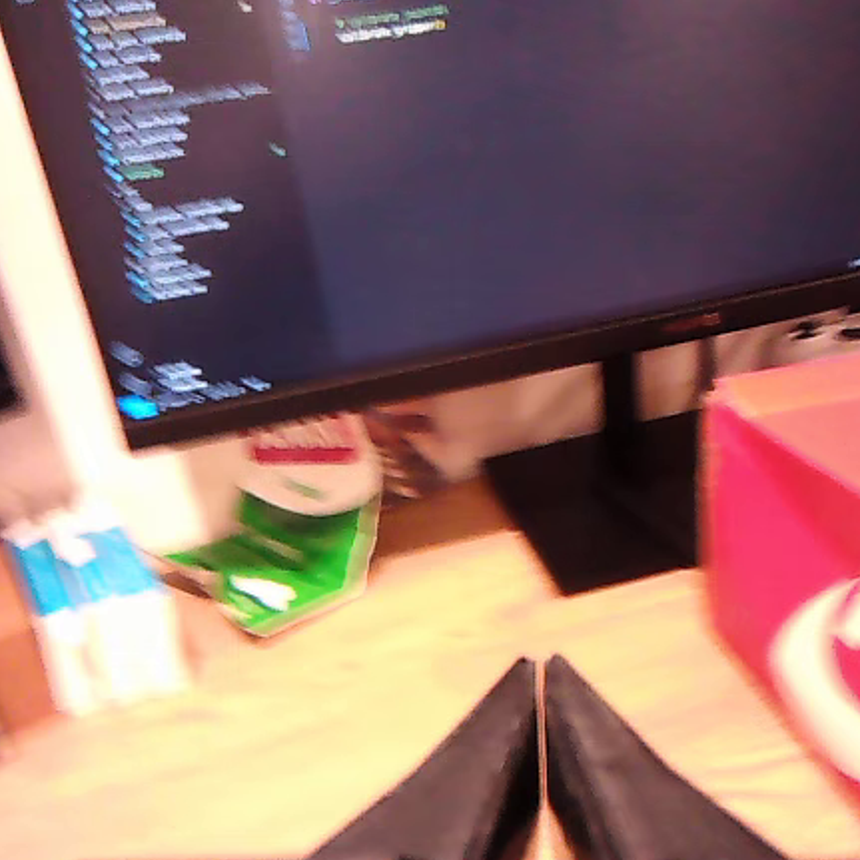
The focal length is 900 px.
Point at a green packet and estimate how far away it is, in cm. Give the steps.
Position in the image: (284, 569)
Endpoints: (168, 562), (367, 568)
Size in the image = sqrt((367 - 168)**2 + (568 - 562)**2) = 199 px
Real size ~ 11.9 cm
Depth = focal length * real size / size in the image = 900 * 11.9 / 199 = 53.8 cm
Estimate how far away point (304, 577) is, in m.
0.50
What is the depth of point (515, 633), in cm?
44.0
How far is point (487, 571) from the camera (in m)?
0.50
